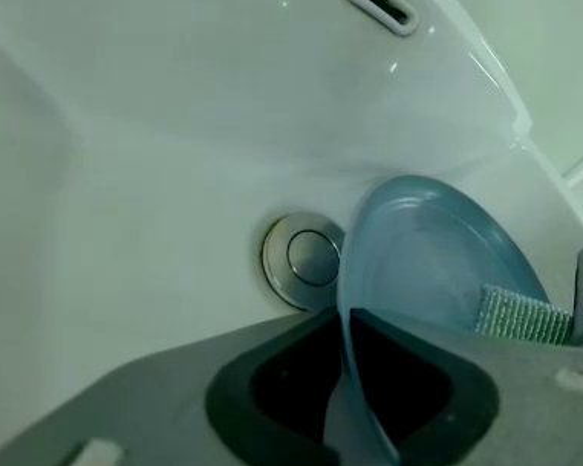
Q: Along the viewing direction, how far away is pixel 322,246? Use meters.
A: 0.138
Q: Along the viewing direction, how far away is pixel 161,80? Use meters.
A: 0.092
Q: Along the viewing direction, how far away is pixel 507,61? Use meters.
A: 0.189
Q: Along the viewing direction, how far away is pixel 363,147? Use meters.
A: 0.153
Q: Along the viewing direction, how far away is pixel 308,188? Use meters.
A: 0.148
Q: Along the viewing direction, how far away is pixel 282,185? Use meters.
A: 0.141
